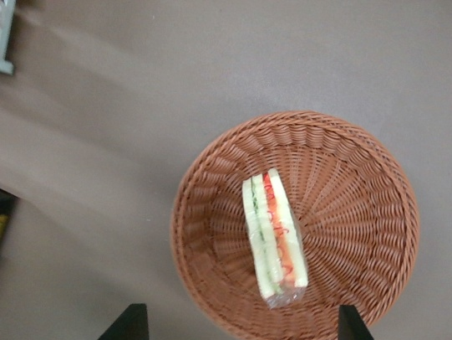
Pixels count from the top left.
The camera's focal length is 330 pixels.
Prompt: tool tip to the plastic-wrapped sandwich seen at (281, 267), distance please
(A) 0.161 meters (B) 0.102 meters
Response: (A) 0.161 meters

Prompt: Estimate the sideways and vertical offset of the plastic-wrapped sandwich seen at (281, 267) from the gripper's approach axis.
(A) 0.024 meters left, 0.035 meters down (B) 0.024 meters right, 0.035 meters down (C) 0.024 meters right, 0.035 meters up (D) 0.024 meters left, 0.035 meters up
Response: (B) 0.024 meters right, 0.035 meters down

